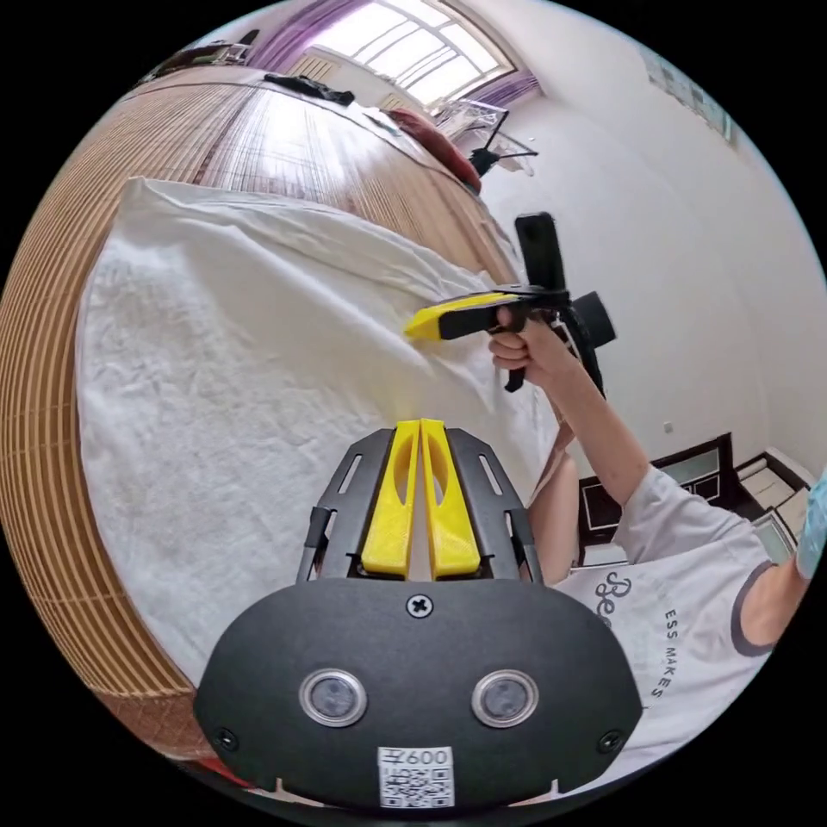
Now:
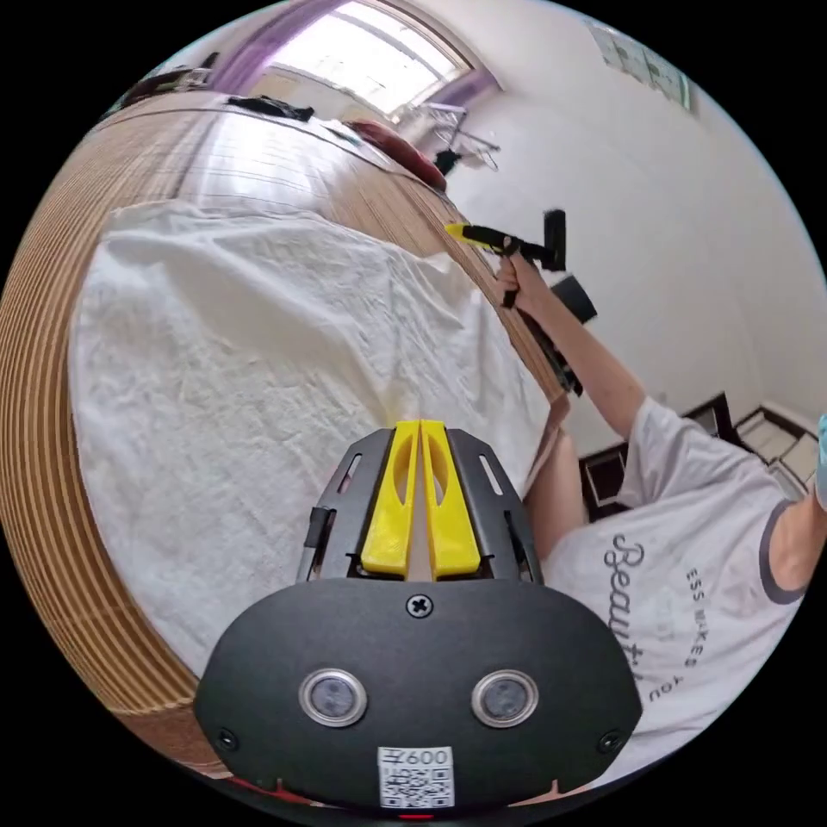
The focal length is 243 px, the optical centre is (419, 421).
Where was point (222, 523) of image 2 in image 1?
[229, 526]
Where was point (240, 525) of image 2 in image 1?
[247, 529]
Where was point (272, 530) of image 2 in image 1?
[279, 537]
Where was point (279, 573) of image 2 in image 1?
[282, 581]
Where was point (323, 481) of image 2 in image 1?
hidden
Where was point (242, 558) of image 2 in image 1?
[247, 562]
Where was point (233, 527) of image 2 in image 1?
[240, 531]
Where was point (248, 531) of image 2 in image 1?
[255, 535]
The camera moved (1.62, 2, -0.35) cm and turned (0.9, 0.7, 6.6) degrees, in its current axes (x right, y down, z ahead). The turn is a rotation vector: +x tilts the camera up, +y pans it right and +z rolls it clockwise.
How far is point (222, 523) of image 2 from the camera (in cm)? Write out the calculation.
Same point in image 1: (229, 526)
Lens distortion: too large to triangulate
Estimated depth ≈ 14.3 cm
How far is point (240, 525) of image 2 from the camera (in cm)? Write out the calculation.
Same point in image 1: (247, 529)
Lens distortion: too large to triangulate
Estimated depth ≈ 15.3 cm
